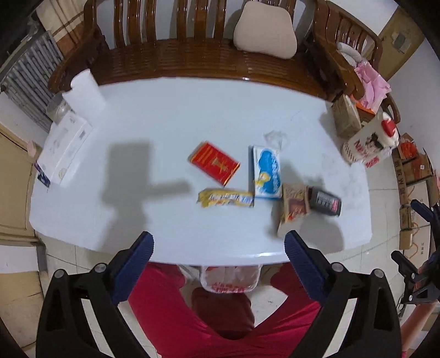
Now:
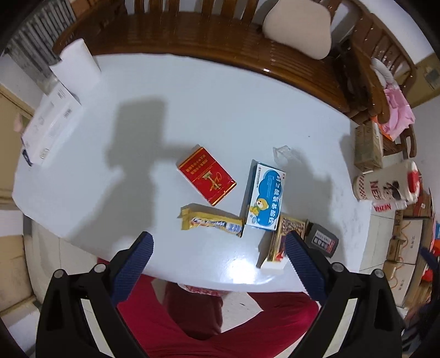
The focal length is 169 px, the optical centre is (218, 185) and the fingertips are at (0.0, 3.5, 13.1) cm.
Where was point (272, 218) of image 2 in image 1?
[276, 187]
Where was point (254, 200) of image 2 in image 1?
[257, 175]
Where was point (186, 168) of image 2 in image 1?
[197, 160]
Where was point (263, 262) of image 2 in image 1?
[277, 227]
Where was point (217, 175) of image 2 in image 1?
[222, 160]
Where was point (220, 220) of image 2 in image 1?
[234, 194]
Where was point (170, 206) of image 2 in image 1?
[188, 193]
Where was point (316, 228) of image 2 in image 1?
[317, 191]
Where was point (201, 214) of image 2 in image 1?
[216, 191]
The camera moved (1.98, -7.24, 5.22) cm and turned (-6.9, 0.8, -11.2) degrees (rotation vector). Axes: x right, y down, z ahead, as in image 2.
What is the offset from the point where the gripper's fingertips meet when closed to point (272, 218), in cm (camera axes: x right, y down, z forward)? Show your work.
In image 1: (276, 187)
Lens distortion: small
Corrected for the turn = (276, 187) rotated by (6.9, -0.8, 11.2) degrees = (274, 178)
Shift in y = 178 - 218 = -40 px
Pixels from centre = 178 - 185 = -7 px
Depth = (focal length · move down - pixels from centre · move ahead) / shift = (169 · (-7.24) - (-7) · 5.22) / (-40) = (-1223.56 - (-36.54)) / (-40) = -1187.02 / (-40) = 29.7 cm
Right of the camera ≈ 10.0 cm
Down from the camera ≈ 6.2 cm
Offset = (right, down, depth) - fingertips = (10.0, 6.2, 29.7) - (0.0, 3.5, 13.1) = (10.0, 2.7, 16.6) cm
Between the fingers? no
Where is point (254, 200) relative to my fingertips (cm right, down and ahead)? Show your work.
In image 1: (257, 175)
Lens distortion: small
Corrected for the turn = (257, 175) rotated by (6.9, -0.8, 11.2) degrees = (258, 162)
Shift in y = 162 - 200 = -38 px
Pixels from centre = 162 - 185 = -23 px
Depth = (focal length · move down - pixels from centre · move ahead) / shift = (169 · (-7.24) - (-23) · 5.22) / (-38) = (-1223.56 - (-120.06)) / (-38) = -1103.5 / (-38) = 29.0 cm
Right of the camera ≈ 6.3 cm
Down from the camera ≈ 2.8 cm
Offset = (right, down, depth) - fingertips = (6.3, 2.8, 29.0) - (0.0, 3.5, 13.1) = (6.3, -0.7, 15.9) cm
Between the fingers? no
